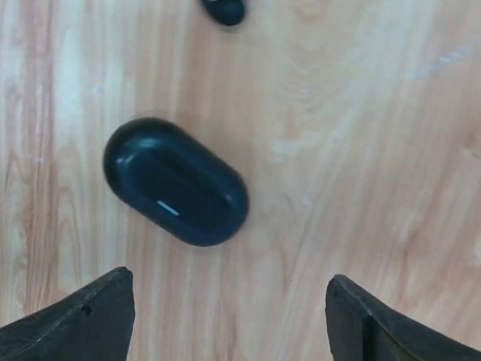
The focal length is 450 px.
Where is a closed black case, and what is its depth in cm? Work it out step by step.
Position in the image: (176, 182)
Edge pixels: (111, 136), (240, 226)
Span in pixels = √((240 - 111)² + (226 - 136)²) = 157 px
Physical span ≈ 6.6 cm
Depth = focal length × physical span / span in pixels = 450 × 6.6 / 157 = 18.9 cm
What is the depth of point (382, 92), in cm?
20.3
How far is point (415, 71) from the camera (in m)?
0.201
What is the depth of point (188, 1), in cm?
17.7
